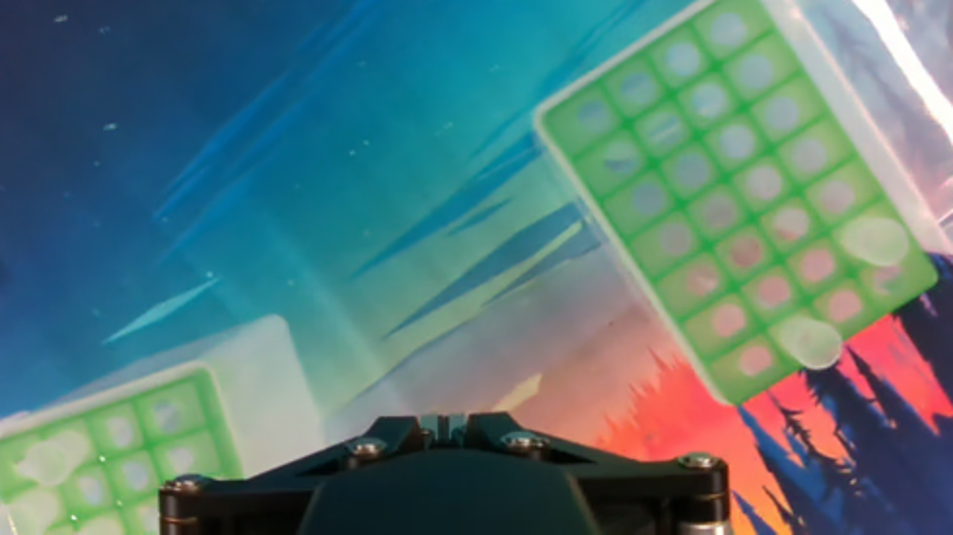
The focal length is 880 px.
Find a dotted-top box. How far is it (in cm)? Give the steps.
Position in the image: (699, 139)
Opposite edges: (638, 48), (820, 328)
Size in the image = √((820 - 638)² + (328 - 48)²) = 334 px
Real size ≈ 11.2 cm
Depth = focal length · real size / size in the image = 880 · 11.2 / 334 = 29.5 cm
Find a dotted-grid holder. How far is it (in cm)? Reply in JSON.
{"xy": [80, 469], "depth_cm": 31.3}
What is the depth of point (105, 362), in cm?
44.9
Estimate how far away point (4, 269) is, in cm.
44.8
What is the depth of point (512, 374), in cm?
44.2
